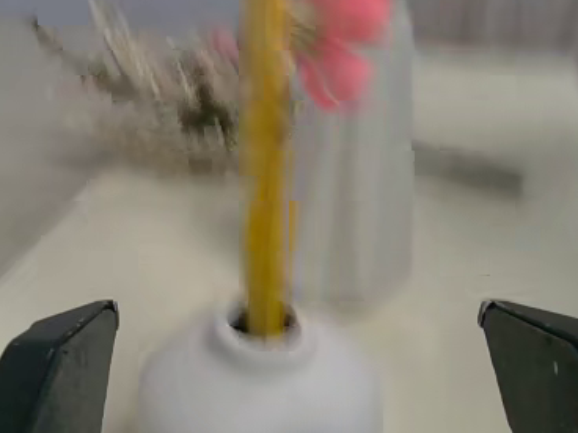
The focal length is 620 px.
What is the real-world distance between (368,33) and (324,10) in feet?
0.041

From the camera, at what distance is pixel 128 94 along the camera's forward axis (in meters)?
0.409

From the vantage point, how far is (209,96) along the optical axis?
1.387 feet

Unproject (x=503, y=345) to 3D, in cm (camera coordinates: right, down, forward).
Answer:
(3.4, 2.1, 10.0)

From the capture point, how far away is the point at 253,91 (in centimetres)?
16.0

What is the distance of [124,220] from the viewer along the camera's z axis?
1.232ft

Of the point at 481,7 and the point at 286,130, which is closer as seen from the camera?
the point at 286,130

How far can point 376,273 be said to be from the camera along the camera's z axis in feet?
1.071

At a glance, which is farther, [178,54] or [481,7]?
[481,7]

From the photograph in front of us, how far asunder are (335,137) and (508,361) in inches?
7.78

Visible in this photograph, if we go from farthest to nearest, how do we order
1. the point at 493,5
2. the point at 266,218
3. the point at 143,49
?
the point at 493,5 → the point at 143,49 → the point at 266,218

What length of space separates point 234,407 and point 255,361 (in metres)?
0.012

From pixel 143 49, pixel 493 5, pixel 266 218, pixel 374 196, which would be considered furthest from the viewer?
pixel 493 5

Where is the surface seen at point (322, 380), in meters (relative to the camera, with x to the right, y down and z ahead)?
(0.009, 0.043, 0.159)

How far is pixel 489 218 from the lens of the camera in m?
0.398

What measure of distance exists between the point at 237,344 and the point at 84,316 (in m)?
0.067

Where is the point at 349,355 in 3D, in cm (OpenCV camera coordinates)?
(1.7, 3.9, 17.1)

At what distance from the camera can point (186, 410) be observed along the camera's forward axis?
5.90 inches

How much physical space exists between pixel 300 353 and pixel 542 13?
1342 mm

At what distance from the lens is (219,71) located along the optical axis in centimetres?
41.9

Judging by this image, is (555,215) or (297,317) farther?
(555,215)

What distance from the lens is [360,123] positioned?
0.287 metres
